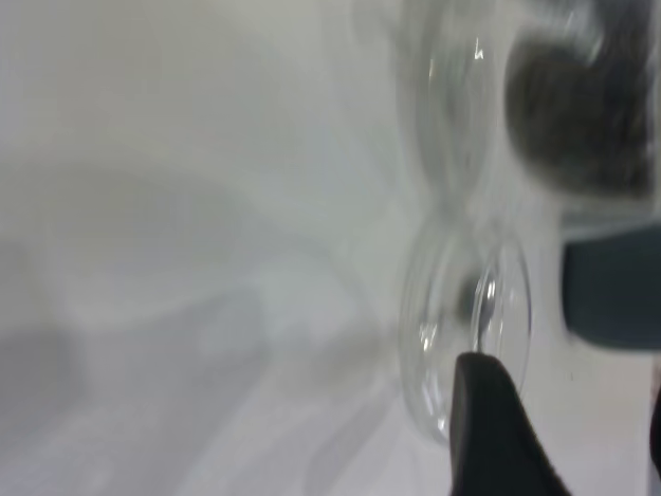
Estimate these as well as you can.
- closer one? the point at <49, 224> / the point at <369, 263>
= point at <49, 224>
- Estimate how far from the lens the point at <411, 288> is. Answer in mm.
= 246
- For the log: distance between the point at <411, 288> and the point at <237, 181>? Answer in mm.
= 104
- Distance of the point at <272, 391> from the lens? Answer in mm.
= 182
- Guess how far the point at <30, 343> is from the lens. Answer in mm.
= 121
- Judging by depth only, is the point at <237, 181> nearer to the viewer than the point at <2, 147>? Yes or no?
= No.
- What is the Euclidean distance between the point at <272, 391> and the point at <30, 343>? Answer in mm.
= 75
